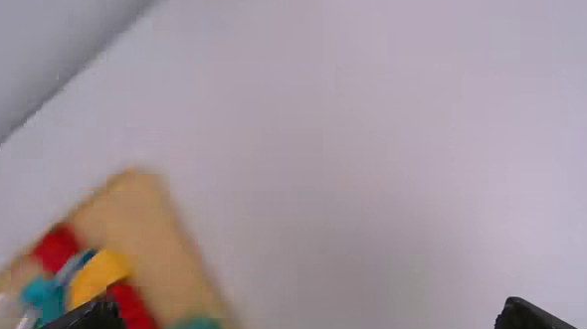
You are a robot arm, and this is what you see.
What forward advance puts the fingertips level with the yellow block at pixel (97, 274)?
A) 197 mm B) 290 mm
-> A
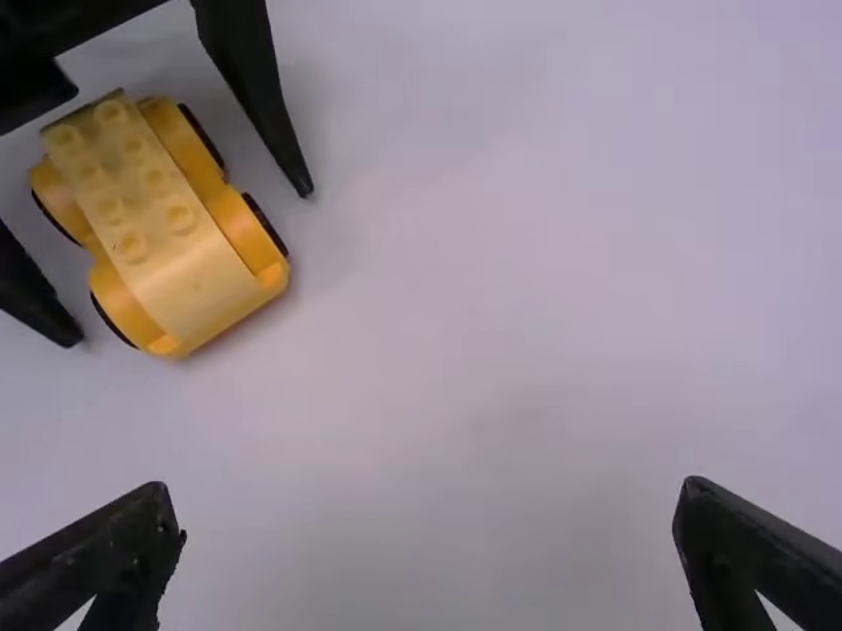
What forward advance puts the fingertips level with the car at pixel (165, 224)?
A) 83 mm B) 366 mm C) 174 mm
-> A
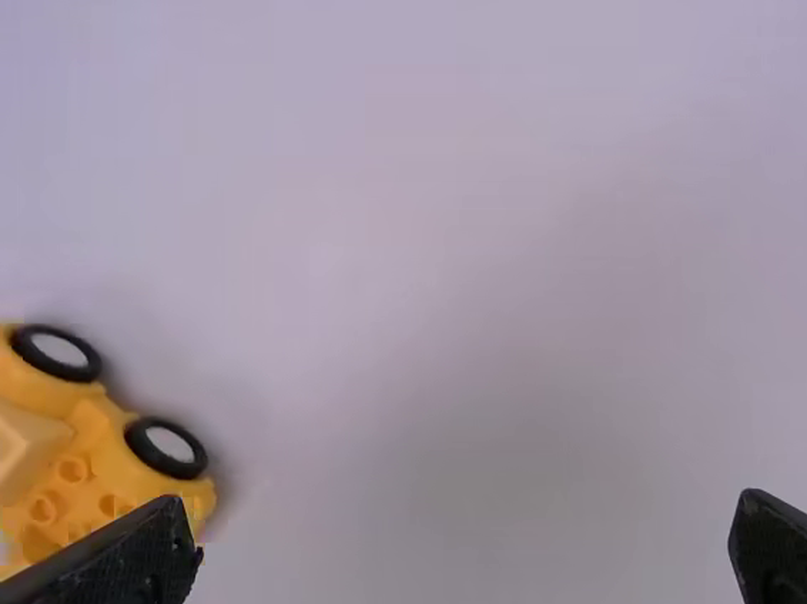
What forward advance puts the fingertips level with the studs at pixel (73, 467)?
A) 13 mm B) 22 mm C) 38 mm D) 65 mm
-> D
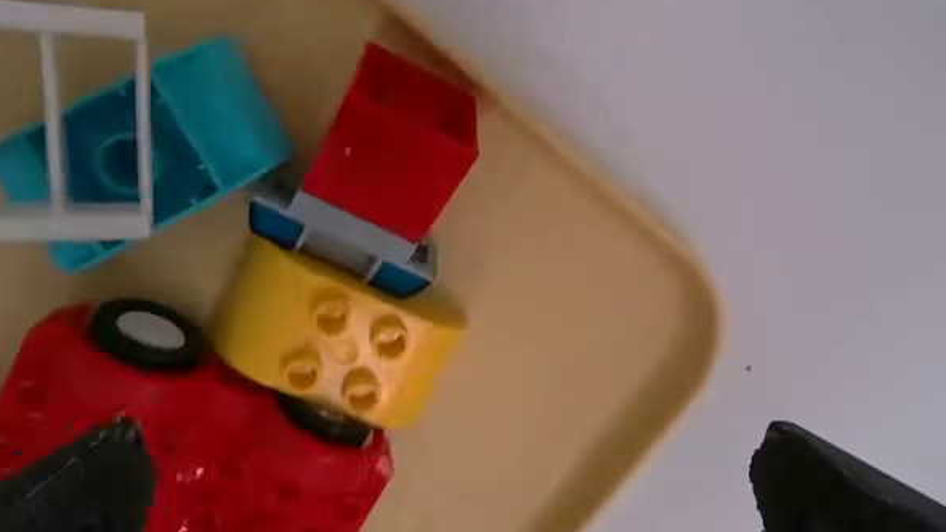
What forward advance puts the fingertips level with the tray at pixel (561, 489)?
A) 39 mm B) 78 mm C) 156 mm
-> B
